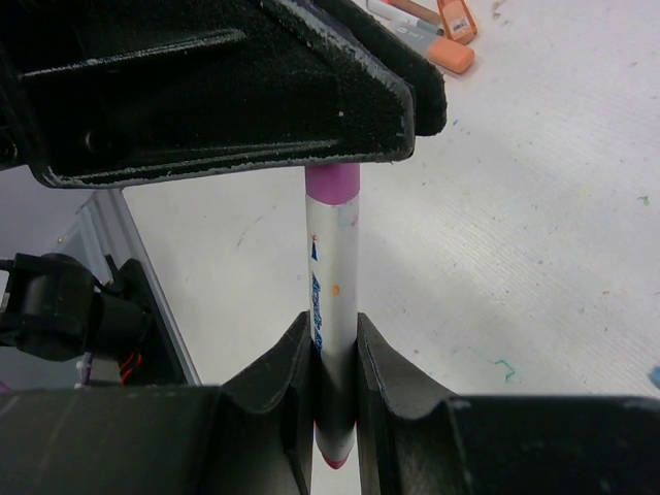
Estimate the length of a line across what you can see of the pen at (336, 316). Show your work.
Physical size ~ 1.3 cm
Opposite edges: (310, 316), (357, 316)
Size in pixels = 357 - 310 = 47 px
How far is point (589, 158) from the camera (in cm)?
29.5
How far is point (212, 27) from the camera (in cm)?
7.2
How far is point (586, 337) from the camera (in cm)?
25.8
